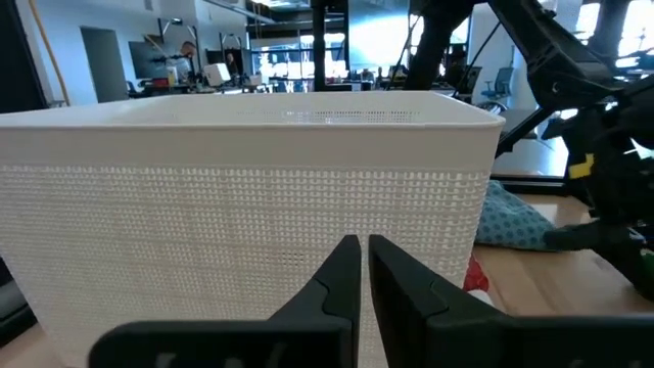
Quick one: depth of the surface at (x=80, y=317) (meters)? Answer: 0.256 meters
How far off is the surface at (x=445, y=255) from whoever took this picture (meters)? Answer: 0.193 meters
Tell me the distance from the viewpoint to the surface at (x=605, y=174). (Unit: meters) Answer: 0.350 meters
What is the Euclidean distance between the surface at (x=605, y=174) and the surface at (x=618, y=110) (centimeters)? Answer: 6.7 centimeters
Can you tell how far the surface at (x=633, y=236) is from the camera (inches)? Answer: 13.9 inches
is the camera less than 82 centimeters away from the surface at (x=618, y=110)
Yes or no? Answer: Yes
